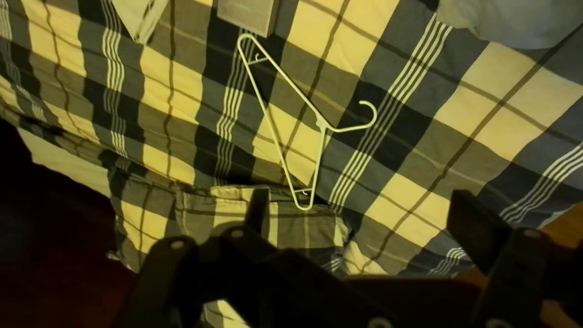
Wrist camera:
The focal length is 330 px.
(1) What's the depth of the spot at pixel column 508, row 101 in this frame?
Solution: The spot at pixel column 508, row 101 sits 21.5 inches from the camera.
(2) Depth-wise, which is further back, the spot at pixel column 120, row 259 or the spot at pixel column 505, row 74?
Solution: In terms of distance to the camera, between the spot at pixel column 120, row 259 and the spot at pixel column 505, row 74 the larger belongs to the spot at pixel column 120, row 259.
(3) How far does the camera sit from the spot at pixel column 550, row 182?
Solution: Along the camera's viewing axis, the spot at pixel column 550, row 182 is 23.4 inches out.
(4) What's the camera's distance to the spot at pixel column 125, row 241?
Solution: The distance from the camera to the spot at pixel column 125, row 241 is 44.0 inches.
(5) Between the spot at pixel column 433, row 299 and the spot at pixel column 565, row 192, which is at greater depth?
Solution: Of the spot at pixel column 433, row 299 and the spot at pixel column 565, row 192, the one sitting further away is the spot at pixel column 565, row 192.
